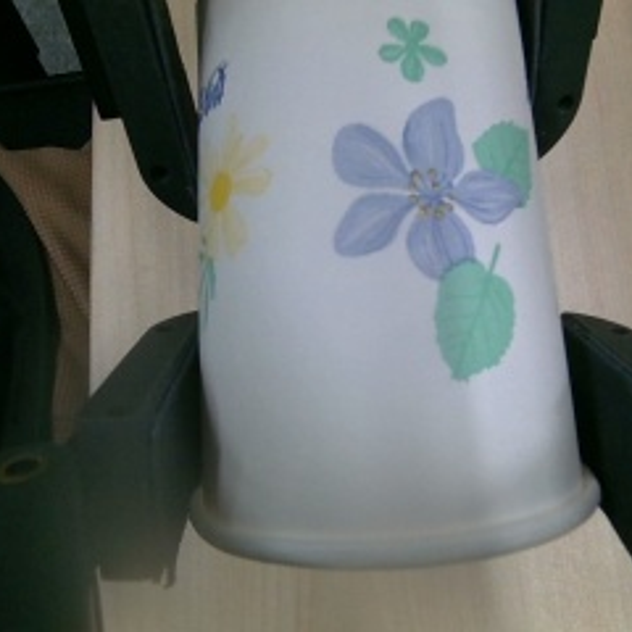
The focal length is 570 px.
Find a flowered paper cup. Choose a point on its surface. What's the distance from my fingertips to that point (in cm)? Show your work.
Where the fingertips would meet: at (378, 348), depth ≈ 11.2 cm
Flowered paper cup: at (393, 454), depth ≈ 5.9 cm
Ahead = object depth - fingertip depth = 5.9 - 11.2 = -5.3 cm
Right of the fingertips ≈ -0.3 cm
Down from the fingertips ≈ 0.8 cm
Straight-line distance = √(ahead² + right² + down²) = √((-5.3)² + (-0.3)² + 0.8²) = 5.4 cm
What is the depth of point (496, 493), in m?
0.060
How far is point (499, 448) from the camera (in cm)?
6.1
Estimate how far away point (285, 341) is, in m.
0.062
